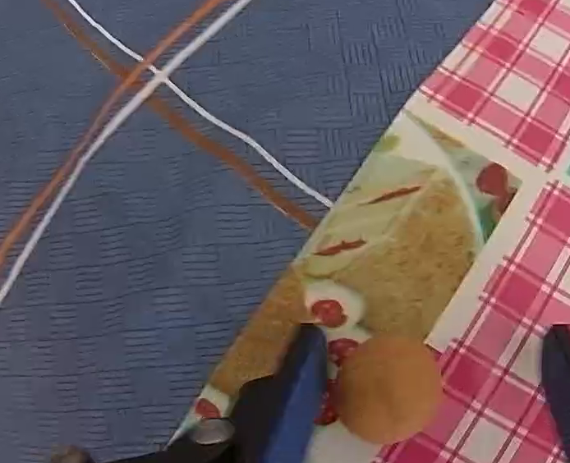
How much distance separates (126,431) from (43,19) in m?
0.176

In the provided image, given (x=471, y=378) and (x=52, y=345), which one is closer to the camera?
(x=471, y=378)

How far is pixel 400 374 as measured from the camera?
0.107 metres

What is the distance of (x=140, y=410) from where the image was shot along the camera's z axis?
137 millimetres

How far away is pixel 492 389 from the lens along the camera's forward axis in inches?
4.72

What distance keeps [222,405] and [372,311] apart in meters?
0.049

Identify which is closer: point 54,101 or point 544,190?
point 544,190

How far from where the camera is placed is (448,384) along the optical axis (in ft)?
0.403

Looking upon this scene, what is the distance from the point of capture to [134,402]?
0.454ft

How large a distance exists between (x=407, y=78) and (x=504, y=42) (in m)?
0.038

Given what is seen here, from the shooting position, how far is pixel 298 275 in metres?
0.141

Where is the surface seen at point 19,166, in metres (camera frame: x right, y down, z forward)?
(-0.105, -0.023, 0.175)

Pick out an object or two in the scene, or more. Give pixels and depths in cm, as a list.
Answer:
- round brown fruit (389,388): 10.7 cm
- blue cloth (186,13): 18.2 cm

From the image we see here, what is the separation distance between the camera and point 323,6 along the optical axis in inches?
6.71

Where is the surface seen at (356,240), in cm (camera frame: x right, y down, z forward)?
(2.0, 0.2, 14.0)

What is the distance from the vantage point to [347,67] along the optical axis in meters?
0.159

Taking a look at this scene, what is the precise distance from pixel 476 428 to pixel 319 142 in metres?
0.094

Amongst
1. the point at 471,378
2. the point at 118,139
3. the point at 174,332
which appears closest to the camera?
the point at 471,378
